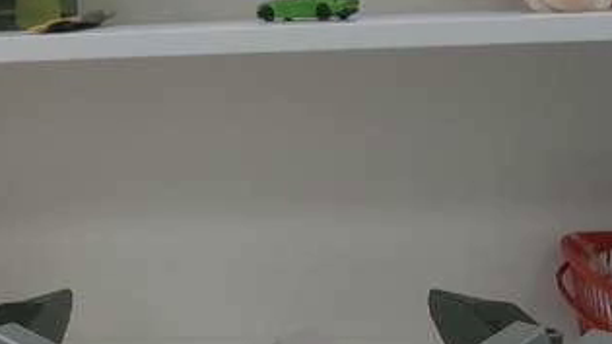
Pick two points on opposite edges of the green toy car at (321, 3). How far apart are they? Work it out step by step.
Physical size ~ 8.0 cm
Edges: (258, 6), (359, 2)
Size in pixels = sqrt((359 - 258)**2 + (6 - 2)**2) = 101 px
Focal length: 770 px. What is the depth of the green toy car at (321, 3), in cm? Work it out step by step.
Depth = focal length * physical size / size in pixels = 770 * 8.0 / 101 = 61.0 cm
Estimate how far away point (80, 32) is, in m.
0.606
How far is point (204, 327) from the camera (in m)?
0.831
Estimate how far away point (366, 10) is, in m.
0.761
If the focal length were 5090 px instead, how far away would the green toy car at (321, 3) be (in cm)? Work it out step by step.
Depth = focal length * physical size / size in pixels = 5090 * 8.0 / 101 = 403.2 cm
